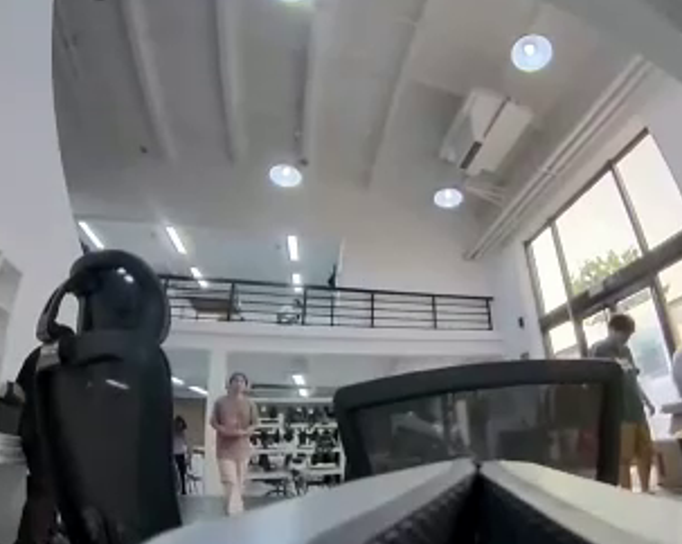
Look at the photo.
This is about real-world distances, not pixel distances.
Prompt: How far is point x=226, y=111 away from point x=599, y=136? A rough figure will do.
Response: roughly 564 cm

Prompt: What distance is point x=320, y=387 from the camera at? A rough figure will do.
Response: roughly 595 cm

Prompt: Give me the direct distance from point x=241, y=331 to point x=257, y=124. A rough figure will do.
Response: roughly 336 cm

